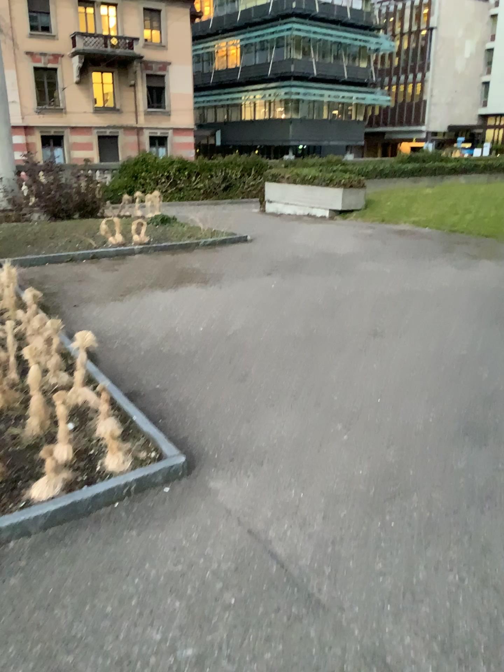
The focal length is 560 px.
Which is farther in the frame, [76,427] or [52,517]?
[76,427]

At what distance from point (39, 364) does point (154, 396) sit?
0.73 metres

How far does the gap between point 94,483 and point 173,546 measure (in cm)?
48

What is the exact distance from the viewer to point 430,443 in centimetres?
275

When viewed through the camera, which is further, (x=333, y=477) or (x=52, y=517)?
(x=333, y=477)

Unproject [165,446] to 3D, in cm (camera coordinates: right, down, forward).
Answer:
(-41, 56, 267)

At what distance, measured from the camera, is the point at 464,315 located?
181 inches

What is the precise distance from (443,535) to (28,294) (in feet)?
9.91

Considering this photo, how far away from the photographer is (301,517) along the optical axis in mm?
2238

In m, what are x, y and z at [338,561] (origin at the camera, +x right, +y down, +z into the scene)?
(0.31, 0.84, 2.00)

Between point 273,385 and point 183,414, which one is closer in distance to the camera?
point 183,414

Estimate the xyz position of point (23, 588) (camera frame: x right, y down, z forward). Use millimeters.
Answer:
(-789, 900, 1932)

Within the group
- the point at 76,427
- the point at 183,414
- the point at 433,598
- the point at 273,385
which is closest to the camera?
the point at 433,598

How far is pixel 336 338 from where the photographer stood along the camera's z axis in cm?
417

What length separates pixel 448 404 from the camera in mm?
3148

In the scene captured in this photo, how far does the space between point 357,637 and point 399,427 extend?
4.46ft

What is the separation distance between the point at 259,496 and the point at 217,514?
0.21m

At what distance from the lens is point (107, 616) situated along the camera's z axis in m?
1.81

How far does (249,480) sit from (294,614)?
0.76 meters

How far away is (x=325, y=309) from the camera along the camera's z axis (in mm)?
4809

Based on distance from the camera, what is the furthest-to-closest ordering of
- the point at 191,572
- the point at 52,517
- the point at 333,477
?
the point at 333,477 → the point at 52,517 → the point at 191,572

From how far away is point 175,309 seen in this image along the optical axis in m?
4.89

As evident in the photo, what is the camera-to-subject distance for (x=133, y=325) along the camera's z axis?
452cm
